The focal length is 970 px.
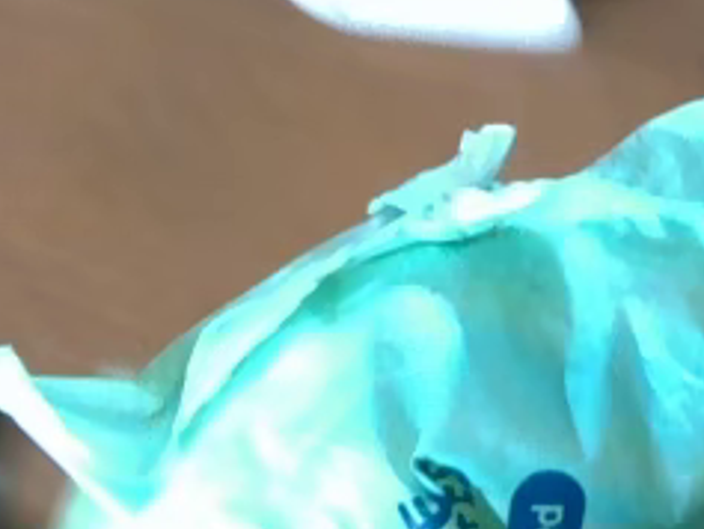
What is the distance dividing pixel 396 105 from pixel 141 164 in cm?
8.6

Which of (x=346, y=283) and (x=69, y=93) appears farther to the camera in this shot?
(x=69, y=93)

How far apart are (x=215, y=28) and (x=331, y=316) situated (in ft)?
0.796

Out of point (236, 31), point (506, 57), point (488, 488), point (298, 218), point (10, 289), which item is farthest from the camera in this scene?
point (10, 289)

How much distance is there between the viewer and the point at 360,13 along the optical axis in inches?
10.59

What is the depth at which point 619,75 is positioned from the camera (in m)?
0.232

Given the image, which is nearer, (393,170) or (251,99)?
(393,170)

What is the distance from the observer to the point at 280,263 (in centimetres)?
27.5

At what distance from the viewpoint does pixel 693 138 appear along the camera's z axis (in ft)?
0.262

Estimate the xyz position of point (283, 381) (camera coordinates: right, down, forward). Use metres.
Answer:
(-0.005, 0.009, 0.075)

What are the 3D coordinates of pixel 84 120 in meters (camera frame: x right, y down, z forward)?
(-0.081, -0.046, 0.324)

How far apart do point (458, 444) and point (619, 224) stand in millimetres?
21

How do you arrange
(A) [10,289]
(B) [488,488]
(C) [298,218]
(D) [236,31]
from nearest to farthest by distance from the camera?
(B) [488,488], (C) [298,218], (D) [236,31], (A) [10,289]

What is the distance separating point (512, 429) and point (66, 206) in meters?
0.271

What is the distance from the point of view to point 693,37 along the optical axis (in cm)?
22.4

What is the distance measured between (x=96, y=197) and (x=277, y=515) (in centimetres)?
25.5

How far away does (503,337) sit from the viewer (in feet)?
0.236

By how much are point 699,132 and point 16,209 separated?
28.4cm

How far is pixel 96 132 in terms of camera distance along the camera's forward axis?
320mm

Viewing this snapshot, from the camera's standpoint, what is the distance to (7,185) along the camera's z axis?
33.5 cm

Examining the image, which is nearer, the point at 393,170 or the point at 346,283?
the point at 346,283

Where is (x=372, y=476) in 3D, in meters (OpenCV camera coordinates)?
(0.002, 0.015, 0.069)

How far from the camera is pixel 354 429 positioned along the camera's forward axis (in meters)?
0.071
